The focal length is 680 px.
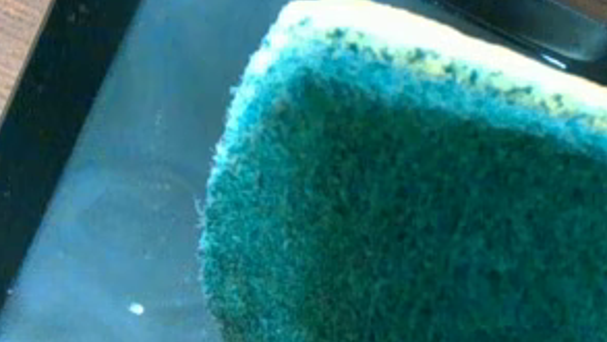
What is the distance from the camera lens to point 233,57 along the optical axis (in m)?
0.267

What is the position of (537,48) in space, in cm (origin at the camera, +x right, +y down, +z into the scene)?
(9.1, -4.8, 25.4)

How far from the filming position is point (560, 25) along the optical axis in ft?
0.754

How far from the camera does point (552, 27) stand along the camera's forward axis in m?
0.235

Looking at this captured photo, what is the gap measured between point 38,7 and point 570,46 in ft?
0.643

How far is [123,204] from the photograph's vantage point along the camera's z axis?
268 mm

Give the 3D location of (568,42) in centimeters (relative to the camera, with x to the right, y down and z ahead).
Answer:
(9.6, -4.7, 23.7)

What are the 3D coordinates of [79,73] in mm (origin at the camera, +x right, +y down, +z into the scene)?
(-75, -33, 256)

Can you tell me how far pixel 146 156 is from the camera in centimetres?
26.8

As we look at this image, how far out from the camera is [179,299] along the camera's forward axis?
0.266 meters

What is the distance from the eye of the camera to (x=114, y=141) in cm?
26.9

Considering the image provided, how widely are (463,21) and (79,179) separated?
15.5 cm

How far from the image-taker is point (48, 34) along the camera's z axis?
0.760ft

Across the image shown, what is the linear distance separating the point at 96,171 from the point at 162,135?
0.027 meters

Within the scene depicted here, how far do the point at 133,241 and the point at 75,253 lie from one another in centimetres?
2.1

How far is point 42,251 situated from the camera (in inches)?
10.65
